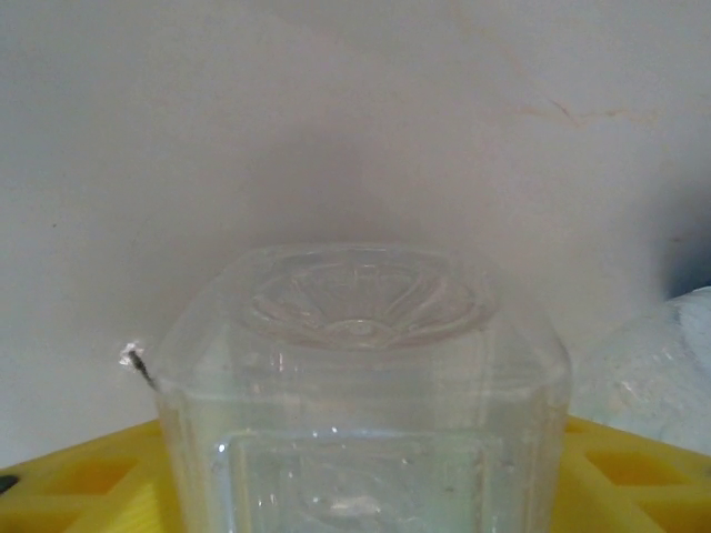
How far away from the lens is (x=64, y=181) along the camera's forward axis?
10.3 cm

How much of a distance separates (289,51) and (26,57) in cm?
5.8

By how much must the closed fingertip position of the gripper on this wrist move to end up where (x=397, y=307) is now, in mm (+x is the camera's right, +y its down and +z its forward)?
(9, -24, 23)

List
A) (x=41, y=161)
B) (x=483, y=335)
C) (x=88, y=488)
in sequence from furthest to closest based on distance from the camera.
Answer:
(x=483, y=335) → (x=41, y=161) → (x=88, y=488)

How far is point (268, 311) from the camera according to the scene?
0.375 feet

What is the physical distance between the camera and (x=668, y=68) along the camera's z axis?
113 mm

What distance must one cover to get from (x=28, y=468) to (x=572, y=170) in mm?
132

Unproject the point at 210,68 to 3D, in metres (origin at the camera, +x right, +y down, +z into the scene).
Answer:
(-0.034, -0.046, 0.101)

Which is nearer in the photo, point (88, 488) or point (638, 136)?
point (88, 488)

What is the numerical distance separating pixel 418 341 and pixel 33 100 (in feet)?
0.358

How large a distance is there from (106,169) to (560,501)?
11.5 cm

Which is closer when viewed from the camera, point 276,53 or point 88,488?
point 88,488

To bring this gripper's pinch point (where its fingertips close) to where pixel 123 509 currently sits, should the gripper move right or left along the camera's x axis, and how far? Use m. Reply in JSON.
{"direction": "left", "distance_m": 0.032}

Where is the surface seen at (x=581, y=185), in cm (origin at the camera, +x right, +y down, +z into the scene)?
(6.1, -2.2, 11.7)

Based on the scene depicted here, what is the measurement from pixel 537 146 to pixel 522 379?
0.065 meters

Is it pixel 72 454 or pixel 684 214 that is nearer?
pixel 72 454

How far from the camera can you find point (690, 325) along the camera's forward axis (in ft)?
0.425

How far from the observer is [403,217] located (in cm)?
11.4

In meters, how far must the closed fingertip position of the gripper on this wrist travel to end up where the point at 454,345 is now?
0.039

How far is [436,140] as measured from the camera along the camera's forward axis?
11.0 centimetres

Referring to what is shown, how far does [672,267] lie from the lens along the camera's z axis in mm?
125

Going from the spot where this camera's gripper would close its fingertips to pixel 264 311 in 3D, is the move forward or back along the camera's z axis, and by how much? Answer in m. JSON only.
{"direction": "forward", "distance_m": 0.021}

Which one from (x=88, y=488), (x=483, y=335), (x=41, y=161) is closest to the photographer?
(x=88, y=488)

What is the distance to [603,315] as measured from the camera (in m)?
0.126

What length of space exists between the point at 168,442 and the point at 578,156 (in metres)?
0.116

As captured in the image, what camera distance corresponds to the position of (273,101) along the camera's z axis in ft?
0.342

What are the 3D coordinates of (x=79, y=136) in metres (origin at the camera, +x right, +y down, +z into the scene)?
(-0.065, -0.030, 0.101)
